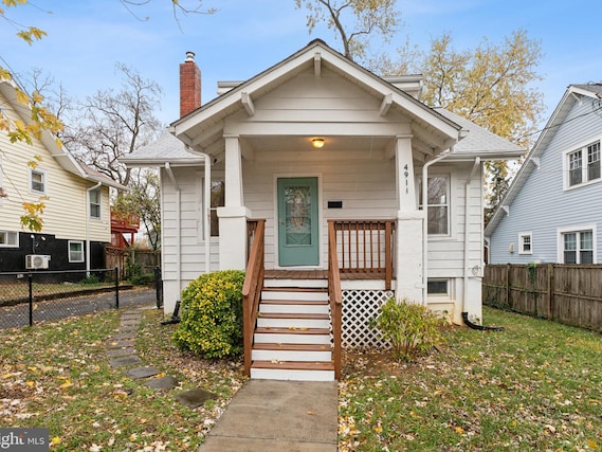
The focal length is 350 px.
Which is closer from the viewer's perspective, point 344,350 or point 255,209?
point 344,350

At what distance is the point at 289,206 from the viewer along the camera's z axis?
7.82m

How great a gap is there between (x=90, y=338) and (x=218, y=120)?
14.5 feet

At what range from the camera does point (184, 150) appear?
26.2 feet

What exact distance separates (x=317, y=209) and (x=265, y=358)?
3716mm

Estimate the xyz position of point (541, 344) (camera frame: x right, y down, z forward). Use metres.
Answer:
(4.25, 2.10, 6.12)

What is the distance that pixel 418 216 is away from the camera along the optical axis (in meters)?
5.63

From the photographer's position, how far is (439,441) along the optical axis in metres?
3.12

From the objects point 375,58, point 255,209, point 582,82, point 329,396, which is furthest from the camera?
point 375,58

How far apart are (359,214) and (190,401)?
5019 millimetres

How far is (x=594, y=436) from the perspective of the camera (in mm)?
3186

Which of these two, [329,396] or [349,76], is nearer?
[329,396]

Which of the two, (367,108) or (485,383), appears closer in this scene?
(485,383)

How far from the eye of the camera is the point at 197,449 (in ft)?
9.91

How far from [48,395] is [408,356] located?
14.6ft

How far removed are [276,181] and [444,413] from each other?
548 centimetres

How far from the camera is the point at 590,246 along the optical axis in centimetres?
1134

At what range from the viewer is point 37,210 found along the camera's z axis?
321cm

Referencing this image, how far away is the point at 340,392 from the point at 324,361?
0.65 meters

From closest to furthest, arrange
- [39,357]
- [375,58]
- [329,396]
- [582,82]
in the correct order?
[329,396] → [39,357] → [582,82] → [375,58]

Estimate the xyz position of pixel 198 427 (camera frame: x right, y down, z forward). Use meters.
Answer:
(-0.96, 1.89, 3.37)

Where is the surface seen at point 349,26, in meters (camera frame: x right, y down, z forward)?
(2.37, -9.62, 17.09)

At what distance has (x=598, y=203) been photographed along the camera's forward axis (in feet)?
35.6
